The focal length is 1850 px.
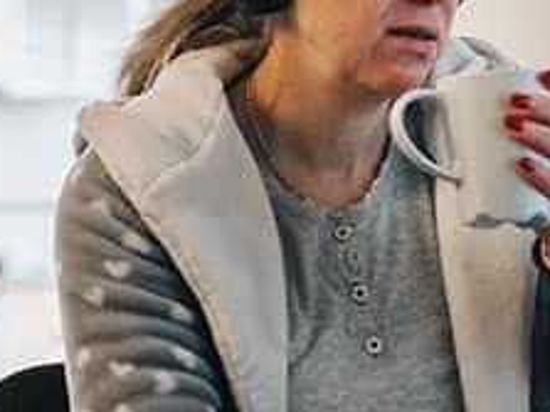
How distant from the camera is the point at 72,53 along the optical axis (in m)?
6.59

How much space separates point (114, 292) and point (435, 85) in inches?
11.4

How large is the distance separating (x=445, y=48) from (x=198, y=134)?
0.28 metres

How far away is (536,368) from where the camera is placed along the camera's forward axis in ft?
4.88

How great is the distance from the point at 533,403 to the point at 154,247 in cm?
37

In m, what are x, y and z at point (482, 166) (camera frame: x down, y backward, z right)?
(-0.03, -1.21, 0.14)

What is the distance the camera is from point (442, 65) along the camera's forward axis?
5.09 ft

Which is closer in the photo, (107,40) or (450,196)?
(450,196)

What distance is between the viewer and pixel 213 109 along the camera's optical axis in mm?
1394

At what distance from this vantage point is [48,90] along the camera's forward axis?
259 inches

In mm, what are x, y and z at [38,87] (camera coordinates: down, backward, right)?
(-424, -6599, -848)

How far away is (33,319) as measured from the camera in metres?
6.00

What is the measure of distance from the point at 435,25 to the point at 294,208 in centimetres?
18

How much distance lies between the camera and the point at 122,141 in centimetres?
134

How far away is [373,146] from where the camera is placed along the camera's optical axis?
1506 millimetres

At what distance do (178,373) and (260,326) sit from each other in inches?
3.6

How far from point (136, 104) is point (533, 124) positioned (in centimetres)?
33

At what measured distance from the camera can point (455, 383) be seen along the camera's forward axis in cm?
144

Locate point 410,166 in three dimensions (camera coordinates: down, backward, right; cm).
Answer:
(-3, -152, 11)
